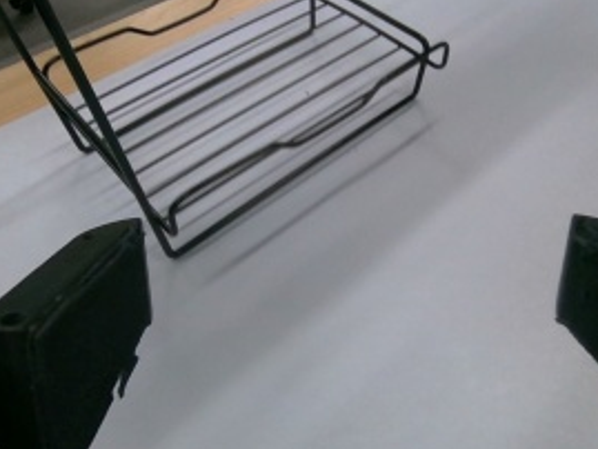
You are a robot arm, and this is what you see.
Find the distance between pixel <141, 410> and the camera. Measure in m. 0.214m
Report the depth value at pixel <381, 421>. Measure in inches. 8.2in
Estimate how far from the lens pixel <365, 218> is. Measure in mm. 271mm
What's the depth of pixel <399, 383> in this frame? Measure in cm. 21.8cm
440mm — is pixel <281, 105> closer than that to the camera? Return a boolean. true
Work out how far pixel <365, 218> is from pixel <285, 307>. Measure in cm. 6.9cm
